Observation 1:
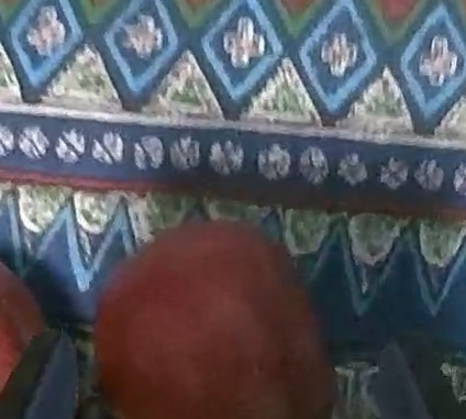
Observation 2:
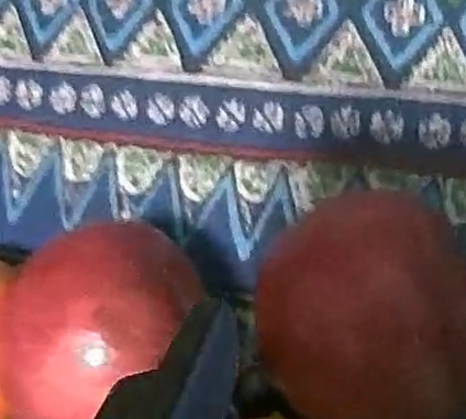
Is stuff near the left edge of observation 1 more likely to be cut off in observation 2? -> no
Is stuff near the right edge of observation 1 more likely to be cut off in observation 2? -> yes
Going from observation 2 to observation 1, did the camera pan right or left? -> right
